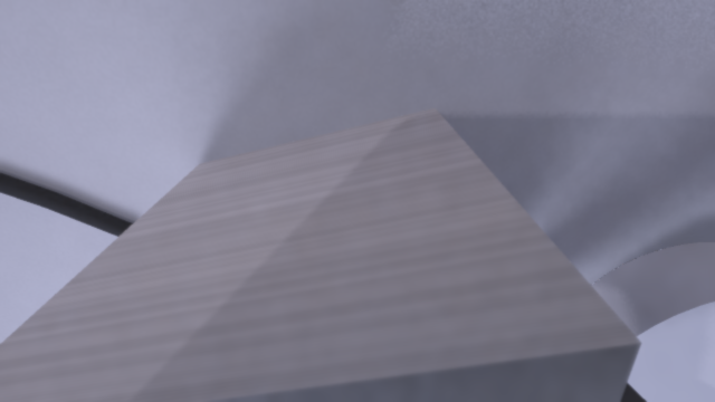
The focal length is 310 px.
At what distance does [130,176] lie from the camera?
72 millimetres

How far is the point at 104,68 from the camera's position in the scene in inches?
2.38

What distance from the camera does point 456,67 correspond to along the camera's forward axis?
0.060 metres

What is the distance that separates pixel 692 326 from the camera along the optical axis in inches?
2.88

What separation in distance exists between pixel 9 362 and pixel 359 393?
0.034m

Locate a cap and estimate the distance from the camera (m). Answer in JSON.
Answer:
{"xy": [668, 319], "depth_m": 0.072}

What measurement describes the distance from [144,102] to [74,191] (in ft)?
0.106

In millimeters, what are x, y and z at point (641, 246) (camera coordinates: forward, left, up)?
(83, -77, -12)

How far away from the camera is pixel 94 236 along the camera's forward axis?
0.081m

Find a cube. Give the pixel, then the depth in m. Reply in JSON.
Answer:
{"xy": [329, 288], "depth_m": 0.027}

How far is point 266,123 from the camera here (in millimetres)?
66

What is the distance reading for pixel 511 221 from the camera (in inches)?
1.13

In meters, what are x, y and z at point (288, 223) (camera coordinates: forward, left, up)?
(0.038, 0.009, -0.003)

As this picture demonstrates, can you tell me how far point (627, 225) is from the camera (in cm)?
7.9
